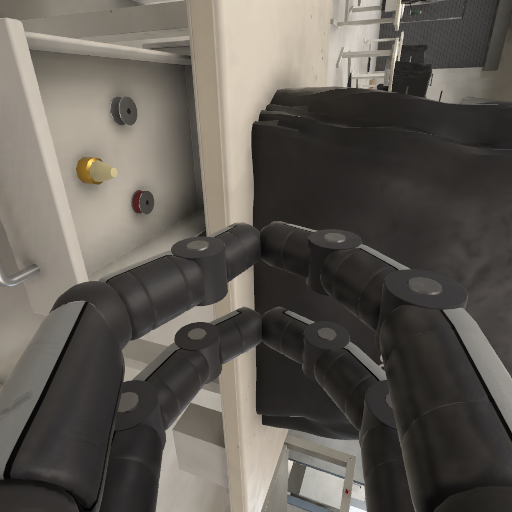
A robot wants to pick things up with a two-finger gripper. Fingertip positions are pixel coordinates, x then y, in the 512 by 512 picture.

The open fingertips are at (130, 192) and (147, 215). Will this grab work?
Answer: Yes

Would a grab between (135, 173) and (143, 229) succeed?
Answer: Yes

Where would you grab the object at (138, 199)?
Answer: [[138, 222], [141, 181]]

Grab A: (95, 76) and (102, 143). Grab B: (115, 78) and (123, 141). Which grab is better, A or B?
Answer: B

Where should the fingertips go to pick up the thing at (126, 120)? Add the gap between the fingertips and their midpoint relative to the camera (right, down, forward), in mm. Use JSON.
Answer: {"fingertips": [[117, 85], [124, 135]], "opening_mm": 48, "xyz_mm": [-141, -152, 366]}

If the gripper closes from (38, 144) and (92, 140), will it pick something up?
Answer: No

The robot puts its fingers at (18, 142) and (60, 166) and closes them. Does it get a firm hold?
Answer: No

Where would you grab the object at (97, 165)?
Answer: [[65, 172], [111, 164]]

